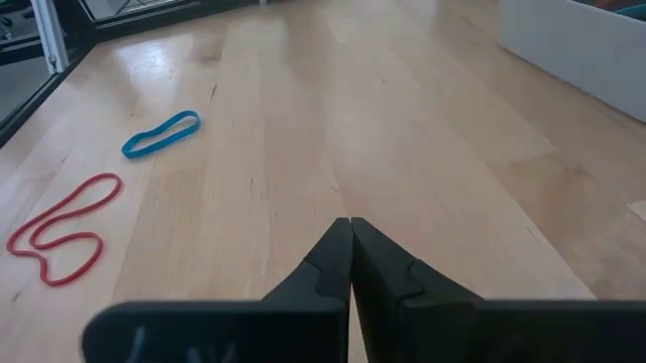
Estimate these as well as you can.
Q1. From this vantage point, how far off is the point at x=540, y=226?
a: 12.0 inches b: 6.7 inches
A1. b: 6.7 inches

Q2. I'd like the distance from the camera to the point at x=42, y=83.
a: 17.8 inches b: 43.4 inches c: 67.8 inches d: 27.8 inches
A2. a: 17.8 inches

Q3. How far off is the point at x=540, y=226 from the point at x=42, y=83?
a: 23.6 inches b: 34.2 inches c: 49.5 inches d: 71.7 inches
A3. a: 23.6 inches

